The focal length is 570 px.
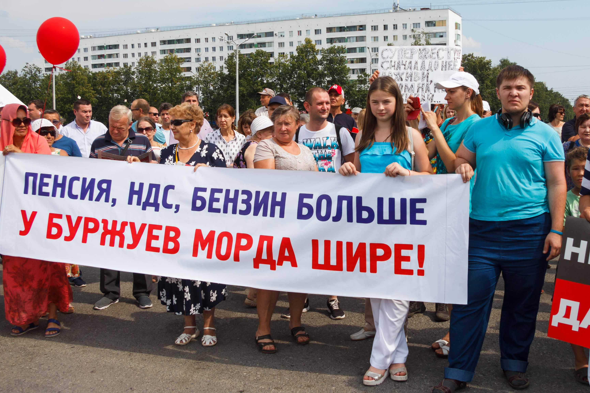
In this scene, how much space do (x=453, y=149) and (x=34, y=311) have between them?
148 inches

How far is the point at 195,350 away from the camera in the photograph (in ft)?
15.2

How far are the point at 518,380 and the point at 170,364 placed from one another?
97.1 inches

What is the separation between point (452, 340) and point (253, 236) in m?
1.63

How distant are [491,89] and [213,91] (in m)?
34.0

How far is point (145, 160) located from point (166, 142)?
11.7ft

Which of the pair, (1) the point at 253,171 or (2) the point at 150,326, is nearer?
(1) the point at 253,171

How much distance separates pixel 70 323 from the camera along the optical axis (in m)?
5.44

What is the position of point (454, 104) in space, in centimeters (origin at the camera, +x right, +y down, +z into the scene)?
(123, -71, 428)

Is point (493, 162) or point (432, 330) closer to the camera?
point (493, 162)

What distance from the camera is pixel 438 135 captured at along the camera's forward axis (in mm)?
3836

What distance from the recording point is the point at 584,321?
3326 mm

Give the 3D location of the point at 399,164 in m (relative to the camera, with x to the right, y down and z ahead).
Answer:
(0.73, -0.22, 3.92)

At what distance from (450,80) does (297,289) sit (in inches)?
76.3

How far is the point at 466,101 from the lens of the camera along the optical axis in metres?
4.26

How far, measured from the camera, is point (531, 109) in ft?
19.5

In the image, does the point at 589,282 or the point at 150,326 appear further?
the point at 150,326

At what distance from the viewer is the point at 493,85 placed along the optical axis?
2792 inches

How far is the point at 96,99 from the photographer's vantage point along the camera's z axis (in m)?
76.7

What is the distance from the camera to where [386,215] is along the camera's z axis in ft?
13.0

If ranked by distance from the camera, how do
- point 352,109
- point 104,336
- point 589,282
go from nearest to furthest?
1. point 589,282
2. point 104,336
3. point 352,109

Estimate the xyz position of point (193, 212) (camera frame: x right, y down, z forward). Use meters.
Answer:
(-0.79, 0.12, 4.58)

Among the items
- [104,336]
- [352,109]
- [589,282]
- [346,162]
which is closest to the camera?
[589,282]
